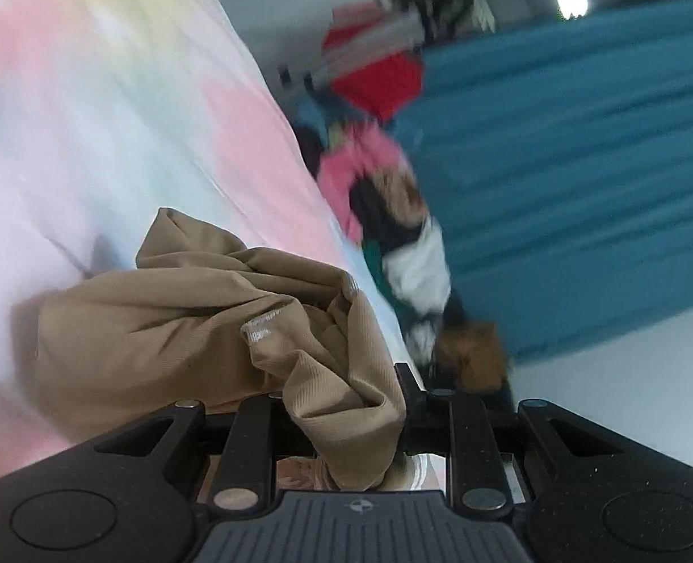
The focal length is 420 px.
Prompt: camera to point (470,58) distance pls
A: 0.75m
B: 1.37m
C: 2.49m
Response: B

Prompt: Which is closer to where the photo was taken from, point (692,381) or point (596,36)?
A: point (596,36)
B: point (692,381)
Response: A

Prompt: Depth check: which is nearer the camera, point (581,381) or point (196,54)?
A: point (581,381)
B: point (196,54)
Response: B

